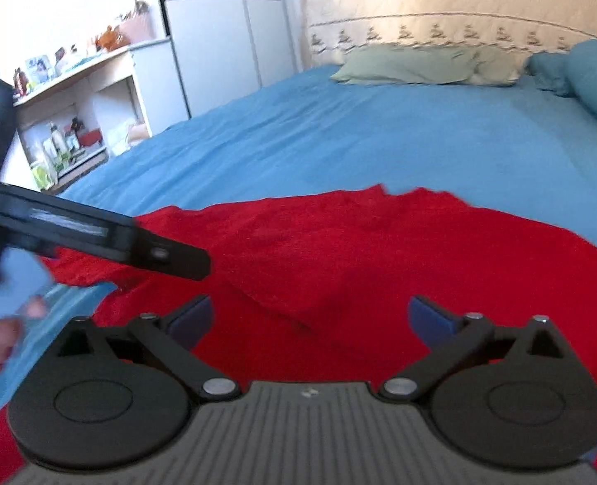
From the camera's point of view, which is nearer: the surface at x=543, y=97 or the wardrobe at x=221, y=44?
surface at x=543, y=97

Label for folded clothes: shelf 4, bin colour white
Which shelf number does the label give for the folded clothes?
Shelf 4

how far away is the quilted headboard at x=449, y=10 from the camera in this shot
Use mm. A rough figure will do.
902

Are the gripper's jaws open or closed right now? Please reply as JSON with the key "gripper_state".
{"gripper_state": "open"}

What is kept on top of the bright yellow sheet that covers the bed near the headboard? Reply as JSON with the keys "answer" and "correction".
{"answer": "pillows", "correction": "the sheet covering the bed is blue, not yellow"}

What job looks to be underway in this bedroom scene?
It looks like someone is handling or folding a garment laid out on the bed.

